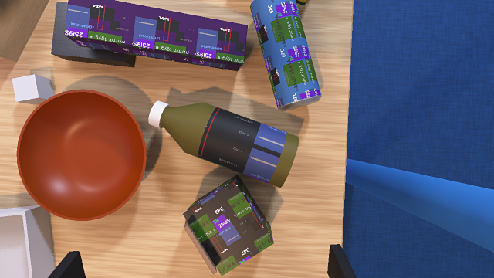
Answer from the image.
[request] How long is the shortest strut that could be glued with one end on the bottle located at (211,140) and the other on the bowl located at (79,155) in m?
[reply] 0.011
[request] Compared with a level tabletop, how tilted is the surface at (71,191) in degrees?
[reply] 40
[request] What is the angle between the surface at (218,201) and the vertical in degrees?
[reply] 90
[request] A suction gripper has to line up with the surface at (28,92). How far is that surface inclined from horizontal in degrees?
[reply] 0
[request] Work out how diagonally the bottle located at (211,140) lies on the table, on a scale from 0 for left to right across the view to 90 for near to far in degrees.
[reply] 20
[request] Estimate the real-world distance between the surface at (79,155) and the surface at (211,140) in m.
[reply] 0.188
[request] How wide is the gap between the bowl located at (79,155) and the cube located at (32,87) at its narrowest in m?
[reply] 0.018
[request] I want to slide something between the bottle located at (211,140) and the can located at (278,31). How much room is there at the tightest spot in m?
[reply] 0.022
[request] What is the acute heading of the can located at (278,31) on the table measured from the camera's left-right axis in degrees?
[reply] 75
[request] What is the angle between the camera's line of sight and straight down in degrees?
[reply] 1
